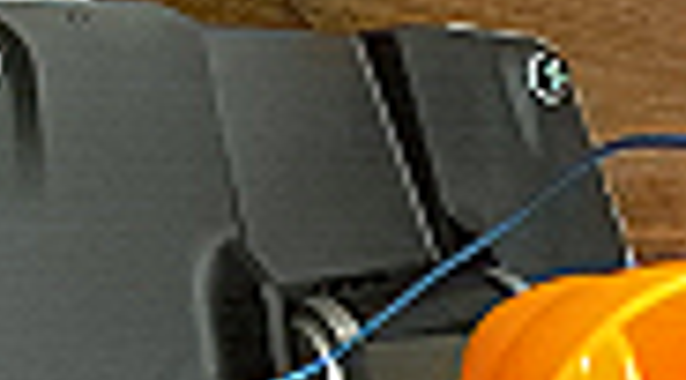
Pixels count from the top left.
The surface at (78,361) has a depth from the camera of 415 millimeters.
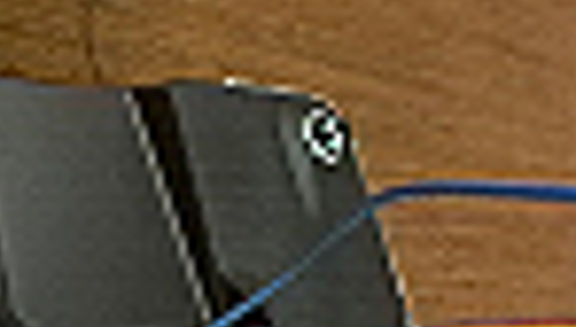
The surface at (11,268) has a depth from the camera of 487 millimeters.
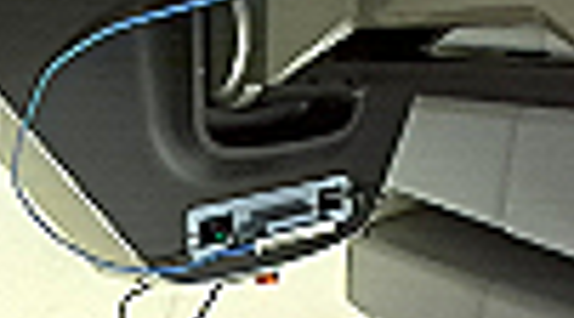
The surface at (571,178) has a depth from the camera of 805 millimeters.
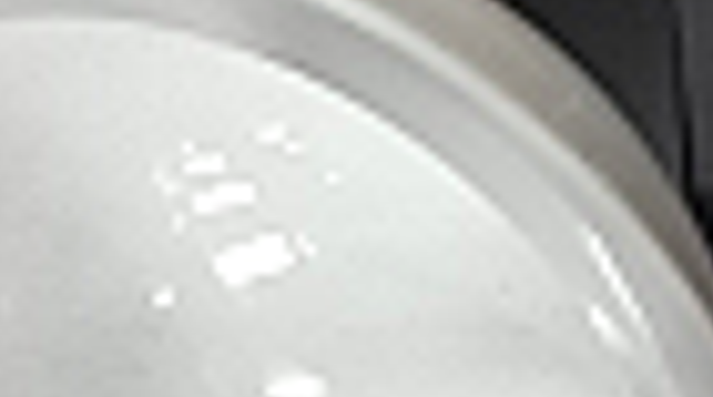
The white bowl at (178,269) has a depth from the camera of 175 millimeters.
